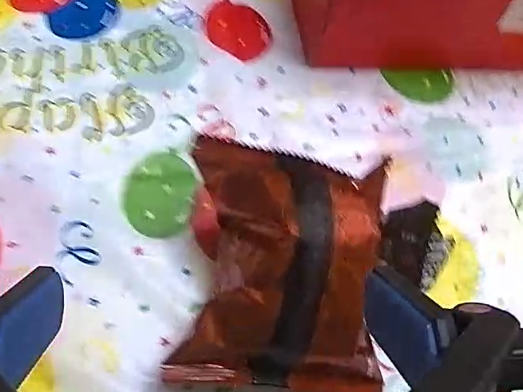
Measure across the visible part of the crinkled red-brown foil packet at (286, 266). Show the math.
True span ≈ 8.6 cm
Endpoints: (270, 387), (301, 158)
Span in pixels = sqrt((301 - 270)^2 + (387 - 158)^2) = 231 px
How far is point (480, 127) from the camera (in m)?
0.301
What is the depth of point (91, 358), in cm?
21.9
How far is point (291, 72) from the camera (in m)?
0.314
